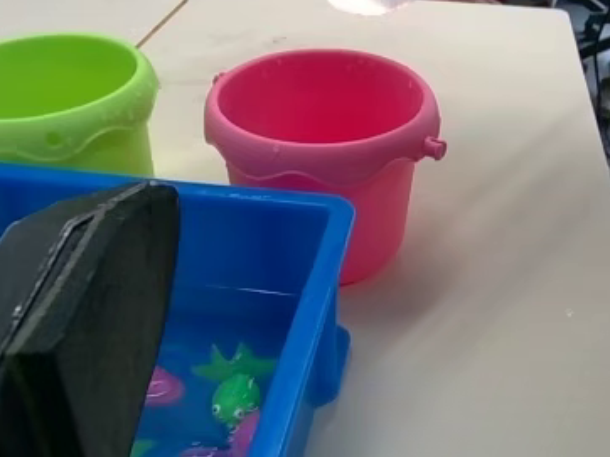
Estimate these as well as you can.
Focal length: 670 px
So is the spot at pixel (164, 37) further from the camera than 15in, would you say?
yes
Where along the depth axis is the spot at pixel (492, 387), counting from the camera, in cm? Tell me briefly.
Seen from the camera, the spot at pixel (492, 387) lies at a depth of 27.7cm.
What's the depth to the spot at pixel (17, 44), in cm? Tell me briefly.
The spot at pixel (17, 44) is at a depth of 37.6cm.
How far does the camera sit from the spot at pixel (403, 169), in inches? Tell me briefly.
From the lens, the spot at pixel (403, 169) is about 11.8in away.
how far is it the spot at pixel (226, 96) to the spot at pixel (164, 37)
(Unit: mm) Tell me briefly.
The distance separating the spot at pixel (226, 96) and the spot at pixel (164, 37) is roughly 307mm.
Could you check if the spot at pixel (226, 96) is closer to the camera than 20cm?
no
